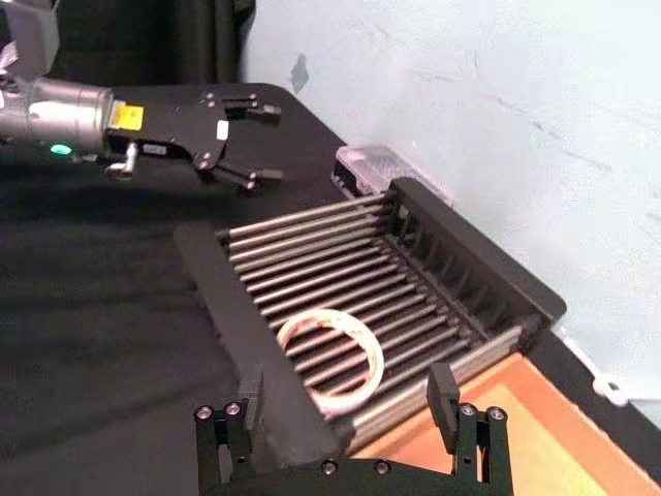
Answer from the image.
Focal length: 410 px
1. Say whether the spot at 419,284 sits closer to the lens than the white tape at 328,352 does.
nope
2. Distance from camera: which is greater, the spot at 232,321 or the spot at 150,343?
the spot at 150,343
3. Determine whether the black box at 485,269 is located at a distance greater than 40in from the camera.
nope
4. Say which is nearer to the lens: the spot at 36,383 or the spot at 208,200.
the spot at 36,383
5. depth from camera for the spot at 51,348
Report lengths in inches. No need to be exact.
about 13in
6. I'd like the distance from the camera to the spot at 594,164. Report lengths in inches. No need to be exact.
about 14in
